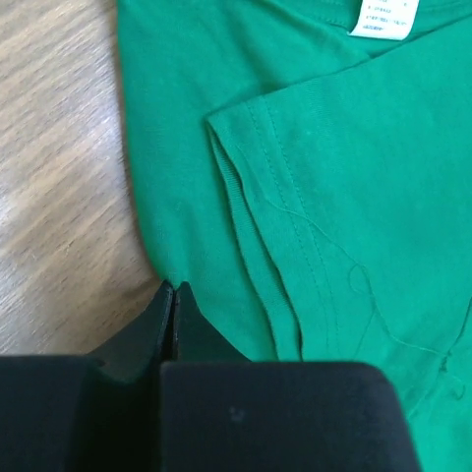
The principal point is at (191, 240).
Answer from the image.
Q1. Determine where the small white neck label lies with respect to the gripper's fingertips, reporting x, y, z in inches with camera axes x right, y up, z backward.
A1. (3.3, 4.3, -0.2)

